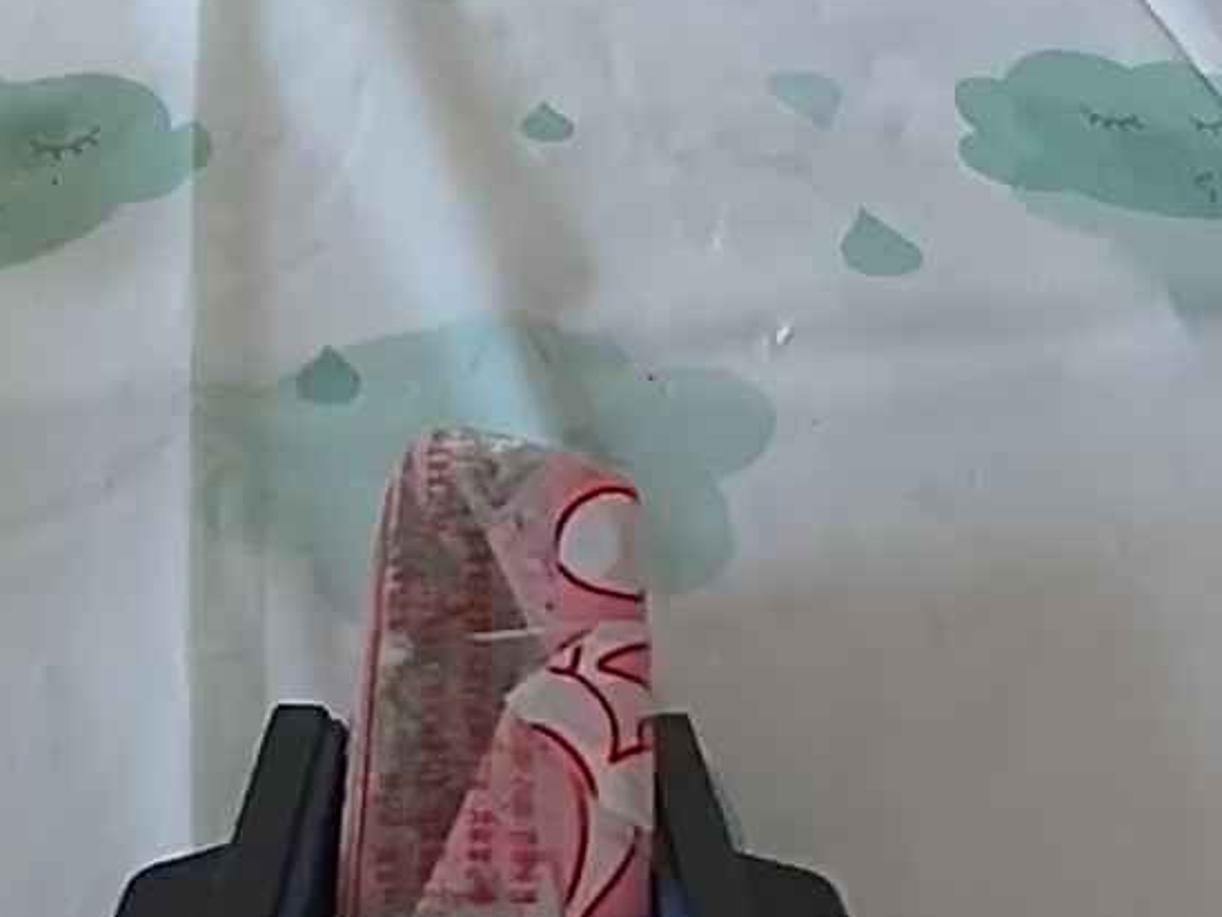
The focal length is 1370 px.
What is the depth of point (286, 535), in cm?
14.8
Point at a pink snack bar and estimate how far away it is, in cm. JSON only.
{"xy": [497, 813], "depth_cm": 9.7}
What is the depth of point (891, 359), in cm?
16.8
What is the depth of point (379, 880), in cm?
9.5
